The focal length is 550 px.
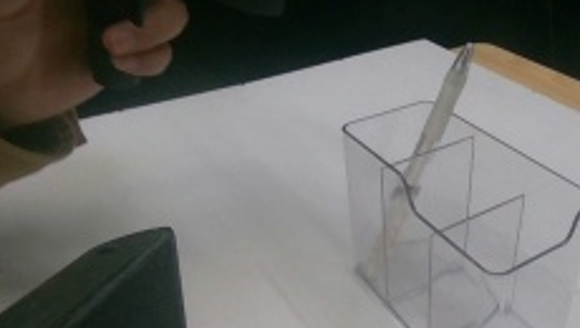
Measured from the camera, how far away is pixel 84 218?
0.434m

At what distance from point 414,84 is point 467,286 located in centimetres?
40.1

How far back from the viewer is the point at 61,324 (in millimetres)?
69

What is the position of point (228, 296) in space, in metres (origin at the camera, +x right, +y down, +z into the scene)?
(-0.037, 0.081, 0.342)

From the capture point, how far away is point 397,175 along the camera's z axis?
25.3 centimetres

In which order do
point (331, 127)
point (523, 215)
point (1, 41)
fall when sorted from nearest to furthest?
1. point (523, 215)
2. point (1, 41)
3. point (331, 127)

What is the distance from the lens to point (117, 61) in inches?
11.62

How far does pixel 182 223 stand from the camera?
1.361ft

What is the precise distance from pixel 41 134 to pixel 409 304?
0.224 meters

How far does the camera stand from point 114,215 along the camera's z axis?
1.418 ft

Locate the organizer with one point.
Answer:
(472,248)

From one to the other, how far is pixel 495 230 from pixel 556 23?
136.5 centimetres

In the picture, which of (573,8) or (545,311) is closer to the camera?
(545,311)

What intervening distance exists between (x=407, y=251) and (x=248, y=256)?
0.138 m

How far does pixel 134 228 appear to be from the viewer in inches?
16.32

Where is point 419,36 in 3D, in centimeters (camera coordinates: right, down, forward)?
(29.8, -29.0, 124.4)

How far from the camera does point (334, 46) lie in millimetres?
1105

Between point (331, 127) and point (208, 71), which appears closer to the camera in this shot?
point (331, 127)
